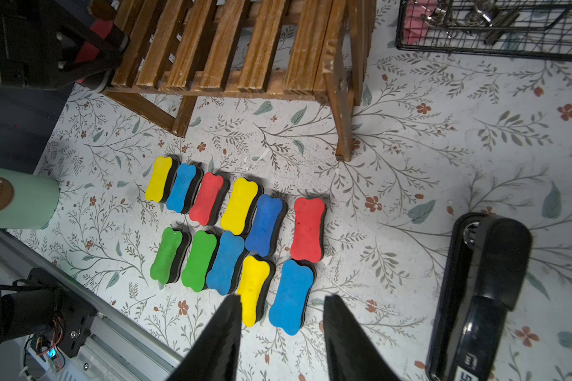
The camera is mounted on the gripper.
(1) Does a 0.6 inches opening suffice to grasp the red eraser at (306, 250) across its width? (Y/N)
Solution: N.
